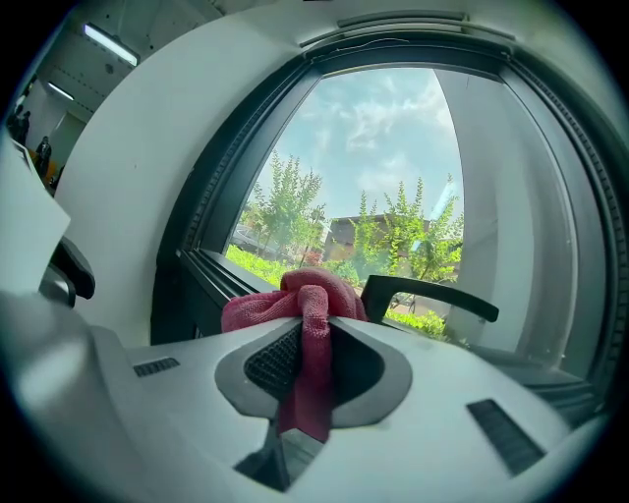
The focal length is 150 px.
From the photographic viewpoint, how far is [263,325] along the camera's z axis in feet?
0.28

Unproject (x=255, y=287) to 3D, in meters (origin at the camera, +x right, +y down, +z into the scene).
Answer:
(-0.076, 0.049, 0.171)

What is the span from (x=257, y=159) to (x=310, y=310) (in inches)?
14.48

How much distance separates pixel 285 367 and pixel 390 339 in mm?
64

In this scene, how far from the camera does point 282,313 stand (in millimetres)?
108

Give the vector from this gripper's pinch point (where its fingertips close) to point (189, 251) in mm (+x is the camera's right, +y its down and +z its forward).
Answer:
(-241, -47, 130)

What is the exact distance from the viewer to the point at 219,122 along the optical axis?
24.0 centimetres

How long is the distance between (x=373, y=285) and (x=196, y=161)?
0.39m

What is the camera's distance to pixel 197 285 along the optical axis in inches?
7.36

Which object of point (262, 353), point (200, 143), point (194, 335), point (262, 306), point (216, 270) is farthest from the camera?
point (194, 335)

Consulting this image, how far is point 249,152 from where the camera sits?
29.4 centimetres

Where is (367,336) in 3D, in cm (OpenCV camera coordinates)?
(2.7, 4.8, 7.2)

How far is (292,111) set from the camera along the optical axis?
35.0cm

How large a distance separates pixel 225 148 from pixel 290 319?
35.4cm

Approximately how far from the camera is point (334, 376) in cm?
8.4

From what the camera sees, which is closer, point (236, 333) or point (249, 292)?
point (236, 333)

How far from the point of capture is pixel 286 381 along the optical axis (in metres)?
0.08

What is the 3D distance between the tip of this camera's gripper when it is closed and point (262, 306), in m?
0.04

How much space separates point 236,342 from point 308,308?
5.1 centimetres

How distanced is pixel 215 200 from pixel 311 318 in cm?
30.3

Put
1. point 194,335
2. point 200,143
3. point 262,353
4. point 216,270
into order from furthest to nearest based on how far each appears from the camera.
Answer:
point 194,335 → point 200,143 → point 216,270 → point 262,353

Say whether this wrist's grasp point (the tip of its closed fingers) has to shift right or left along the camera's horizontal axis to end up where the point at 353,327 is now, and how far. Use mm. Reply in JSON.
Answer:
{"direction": "right", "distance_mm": 29}

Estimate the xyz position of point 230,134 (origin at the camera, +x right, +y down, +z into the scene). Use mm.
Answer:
(-200, -264, 266)

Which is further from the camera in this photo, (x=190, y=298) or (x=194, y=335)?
(x=194, y=335)

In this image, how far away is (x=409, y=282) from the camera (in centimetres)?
11.6

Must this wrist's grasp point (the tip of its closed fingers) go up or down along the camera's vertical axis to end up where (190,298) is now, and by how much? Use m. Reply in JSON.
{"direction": "down", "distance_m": 0.030}

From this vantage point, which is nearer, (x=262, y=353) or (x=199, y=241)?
(x=262, y=353)
